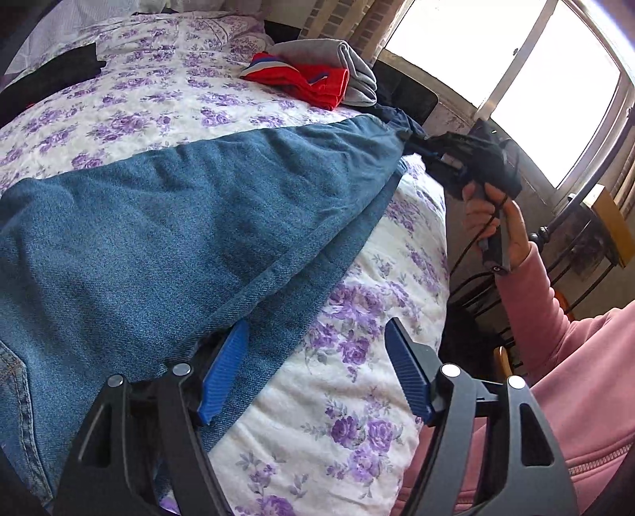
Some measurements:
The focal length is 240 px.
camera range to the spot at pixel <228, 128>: 218 millimetres
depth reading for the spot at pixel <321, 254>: 152 millimetres
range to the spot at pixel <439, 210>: 317 millimetres
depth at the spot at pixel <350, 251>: 168 millimetres
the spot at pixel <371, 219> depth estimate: 198 millimetres
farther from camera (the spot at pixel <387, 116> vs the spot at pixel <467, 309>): The spot at pixel <467, 309>
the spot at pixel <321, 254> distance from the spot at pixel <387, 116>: 514 millimetres
